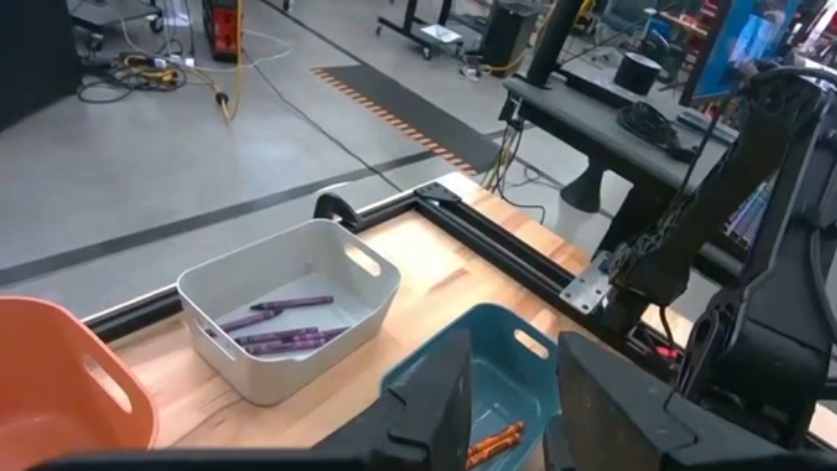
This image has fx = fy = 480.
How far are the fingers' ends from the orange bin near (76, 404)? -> 42.8cm.
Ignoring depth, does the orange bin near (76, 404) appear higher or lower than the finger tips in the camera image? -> Lower.
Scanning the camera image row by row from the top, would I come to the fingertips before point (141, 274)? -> No.
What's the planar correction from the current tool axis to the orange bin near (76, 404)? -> 32.6cm left, 17.3cm down.
